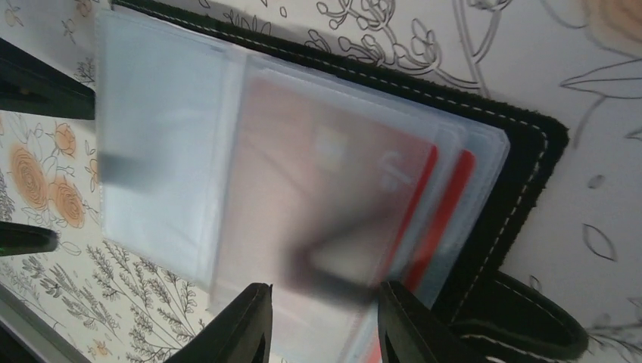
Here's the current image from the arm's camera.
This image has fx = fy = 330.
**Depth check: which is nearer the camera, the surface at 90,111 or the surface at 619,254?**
surface at 619,254

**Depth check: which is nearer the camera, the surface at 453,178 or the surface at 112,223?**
surface at 453,178

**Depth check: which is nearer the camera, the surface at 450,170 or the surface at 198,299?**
surface at 450,170

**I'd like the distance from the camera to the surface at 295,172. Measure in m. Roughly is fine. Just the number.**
0.10

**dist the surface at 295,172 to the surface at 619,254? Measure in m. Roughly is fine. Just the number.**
0.08

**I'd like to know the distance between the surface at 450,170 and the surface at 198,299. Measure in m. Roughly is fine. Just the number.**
0.13

